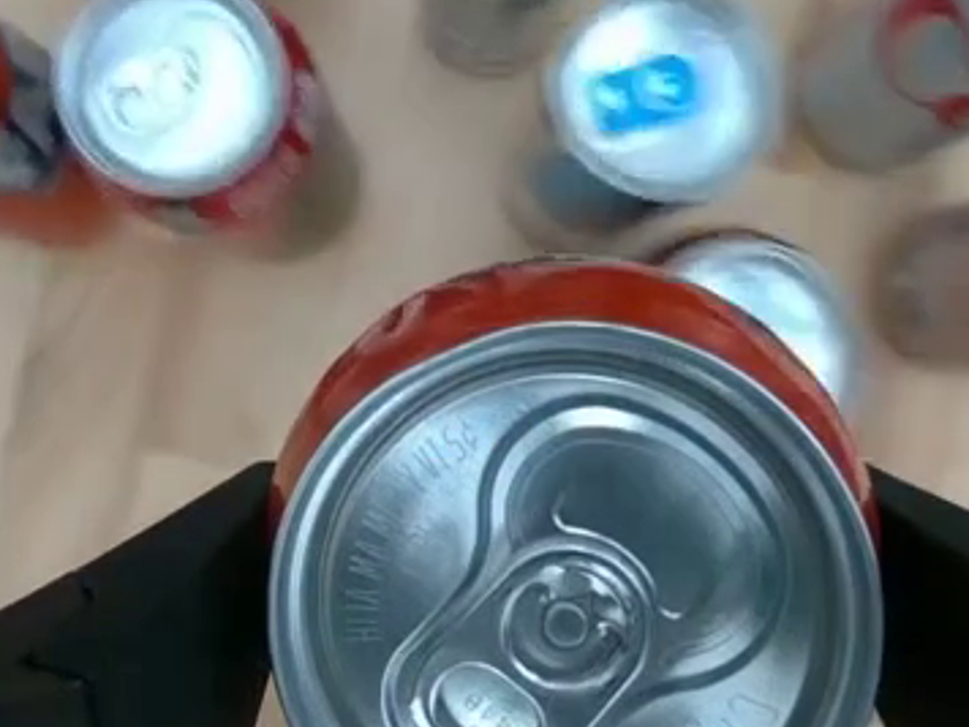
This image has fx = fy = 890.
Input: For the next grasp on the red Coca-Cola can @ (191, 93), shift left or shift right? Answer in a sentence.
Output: The side of the gripper that the red Coca-Cola can @ (191, 93) is on is the left.
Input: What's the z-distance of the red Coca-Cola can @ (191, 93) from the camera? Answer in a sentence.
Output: The camera sees the red Coca-Cola can @ (191, 93) at a depth of 21.0 cm.
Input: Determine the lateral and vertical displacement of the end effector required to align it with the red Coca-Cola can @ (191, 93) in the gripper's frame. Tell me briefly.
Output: Move the gripper 8.0 cm left and 3.7 cm up.
